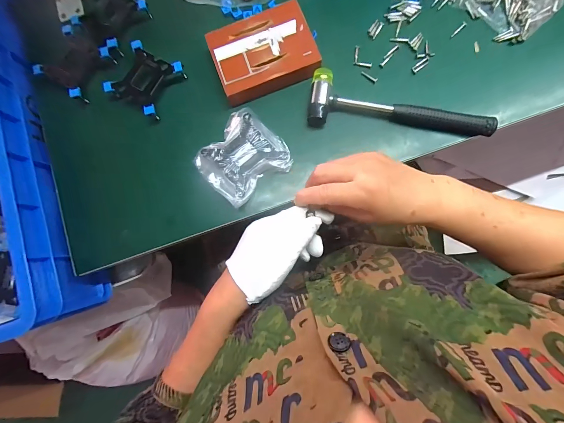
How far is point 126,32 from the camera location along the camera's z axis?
16.79 inches

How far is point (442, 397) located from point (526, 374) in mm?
50

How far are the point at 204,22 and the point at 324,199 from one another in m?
0.342

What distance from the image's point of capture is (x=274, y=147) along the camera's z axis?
14.77 inches

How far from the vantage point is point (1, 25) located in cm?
42.8

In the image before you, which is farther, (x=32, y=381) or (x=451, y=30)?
(x=32, y=381)

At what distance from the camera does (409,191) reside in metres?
0.288

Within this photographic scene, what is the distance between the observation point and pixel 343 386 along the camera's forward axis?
18.1cm

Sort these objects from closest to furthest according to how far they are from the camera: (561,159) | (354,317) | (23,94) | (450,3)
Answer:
(354,317)
(450,3)
(23,94)
(561,159)

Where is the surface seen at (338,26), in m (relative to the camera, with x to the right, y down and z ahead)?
(0.082, -0.271, 0.396)

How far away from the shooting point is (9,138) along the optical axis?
37.5 centimetres

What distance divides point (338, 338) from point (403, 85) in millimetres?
344

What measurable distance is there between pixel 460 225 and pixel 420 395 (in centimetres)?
19.3

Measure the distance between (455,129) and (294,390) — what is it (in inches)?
14.34

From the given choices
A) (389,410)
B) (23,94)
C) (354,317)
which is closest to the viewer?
(389,410)

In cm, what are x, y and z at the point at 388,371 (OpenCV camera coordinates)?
(6.9, 10.4, 18.0)

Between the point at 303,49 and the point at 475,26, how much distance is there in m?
0.247

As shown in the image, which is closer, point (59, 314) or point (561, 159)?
point (59, 314)

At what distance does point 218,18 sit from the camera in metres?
0.412

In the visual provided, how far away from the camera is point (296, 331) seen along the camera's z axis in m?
0.244

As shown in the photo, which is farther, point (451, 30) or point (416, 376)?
point (451, 30)

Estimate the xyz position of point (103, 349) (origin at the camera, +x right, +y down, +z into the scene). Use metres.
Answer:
(-0.449, 0.346, 0.690)

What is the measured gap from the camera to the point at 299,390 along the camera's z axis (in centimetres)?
19.1
